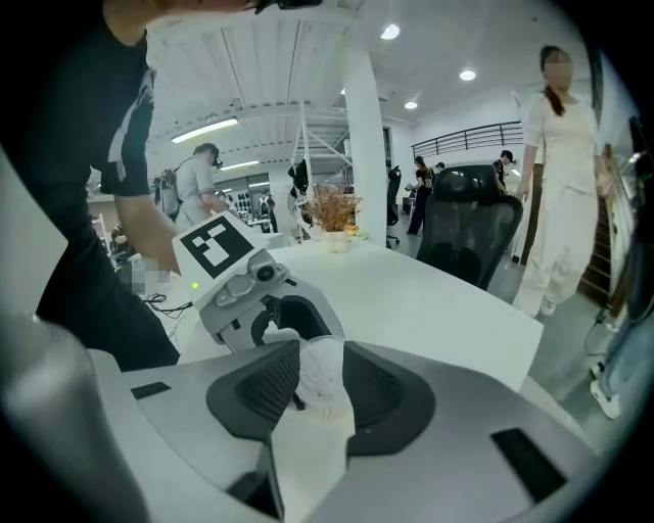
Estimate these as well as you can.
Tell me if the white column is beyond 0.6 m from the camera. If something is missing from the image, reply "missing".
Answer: yes
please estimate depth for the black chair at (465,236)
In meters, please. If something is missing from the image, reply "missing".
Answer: 0.542
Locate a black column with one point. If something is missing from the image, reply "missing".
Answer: missing
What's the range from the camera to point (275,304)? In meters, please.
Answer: 0.165
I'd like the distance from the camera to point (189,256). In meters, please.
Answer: 0.114
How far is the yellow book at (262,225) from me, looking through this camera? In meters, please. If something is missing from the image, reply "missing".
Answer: missing
